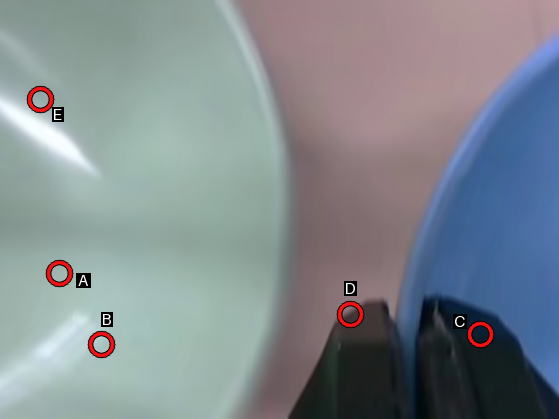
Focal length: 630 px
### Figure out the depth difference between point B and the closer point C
Around 71 millimeters, I think.

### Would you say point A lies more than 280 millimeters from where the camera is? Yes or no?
No

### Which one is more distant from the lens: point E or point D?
I'd go with point E.

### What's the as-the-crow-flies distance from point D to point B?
About 83 millimeters.

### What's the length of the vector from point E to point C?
Roughly 118 millimeters in a straight line.

